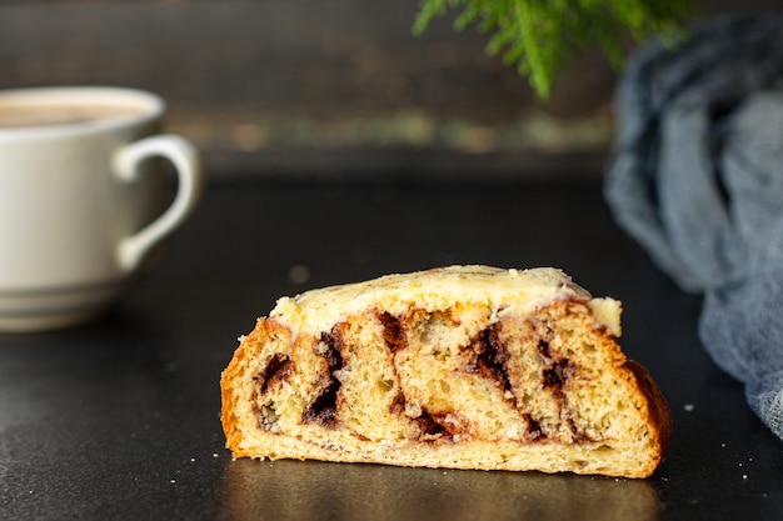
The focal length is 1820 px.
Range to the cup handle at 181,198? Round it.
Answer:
57 cm.
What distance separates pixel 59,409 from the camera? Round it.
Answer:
52 cm.
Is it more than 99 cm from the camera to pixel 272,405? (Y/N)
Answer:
N.
